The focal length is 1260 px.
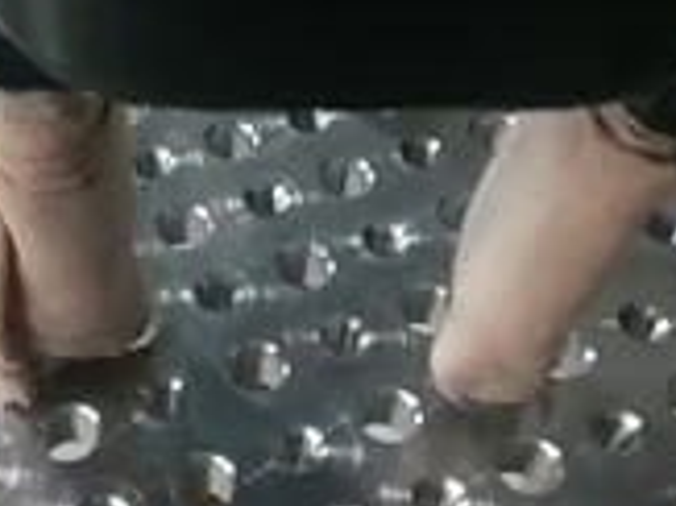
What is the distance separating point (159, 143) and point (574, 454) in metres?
0.08

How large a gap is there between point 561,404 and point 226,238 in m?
0.06

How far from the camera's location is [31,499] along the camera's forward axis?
16.5 cm

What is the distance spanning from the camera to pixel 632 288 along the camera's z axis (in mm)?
197

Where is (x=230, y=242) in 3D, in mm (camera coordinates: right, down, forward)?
(-17, -2, 195)

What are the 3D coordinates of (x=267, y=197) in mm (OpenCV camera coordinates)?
(-11, -9, 201)

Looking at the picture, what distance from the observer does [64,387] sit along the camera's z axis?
6.93 inches

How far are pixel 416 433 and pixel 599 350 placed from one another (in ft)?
0.10

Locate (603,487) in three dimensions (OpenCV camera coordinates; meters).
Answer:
(0.036, 0.032, 0.175)

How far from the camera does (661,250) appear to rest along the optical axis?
20.2cm

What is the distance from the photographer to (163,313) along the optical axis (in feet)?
0.61

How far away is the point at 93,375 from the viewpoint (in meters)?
0.18

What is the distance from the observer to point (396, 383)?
18.2cm

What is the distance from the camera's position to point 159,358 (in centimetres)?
18.1

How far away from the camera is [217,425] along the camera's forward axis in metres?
0.17
